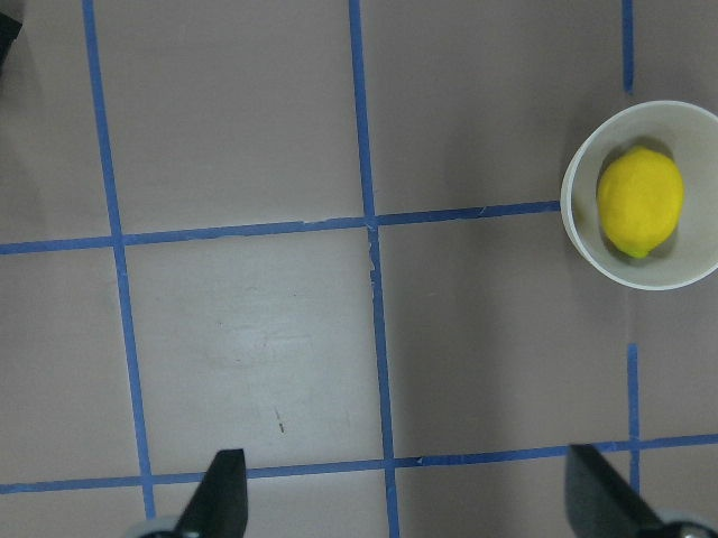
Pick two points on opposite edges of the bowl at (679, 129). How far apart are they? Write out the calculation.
Actual size ~ 14.6 cm
Opposite edges: (638, 104), (638, 288)
Apparent size = 288 - 104 = 184 px
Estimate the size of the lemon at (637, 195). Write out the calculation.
Actual size ~ 7.5 cm
Opposite edges: (612, 164), (669, 234)
Apparent size = sqrt((669 - 612)**2 + (234 - 164)**2) = 90 px
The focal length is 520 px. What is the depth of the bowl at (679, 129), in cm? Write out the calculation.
Distance = focal length * actual size / apparent size = 520 * 14.6 / 184 = 41.3 cm
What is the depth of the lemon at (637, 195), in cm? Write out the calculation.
Distance = focal length * actual size / apparent size = 520 * 7.5 / 90 = 43.3 cm
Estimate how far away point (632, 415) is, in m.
0.504
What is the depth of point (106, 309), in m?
0.494
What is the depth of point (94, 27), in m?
0.464
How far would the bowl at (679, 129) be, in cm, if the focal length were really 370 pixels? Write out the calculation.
Distance = focal length * actual size / apparent size = 370 * 14.6 / 184 = 29.4 cm
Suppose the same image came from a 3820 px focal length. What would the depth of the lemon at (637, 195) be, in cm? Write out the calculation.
Distance = focal length * actual size / apparent size = 3820 * 7.5 / 90 = 318.3 cm
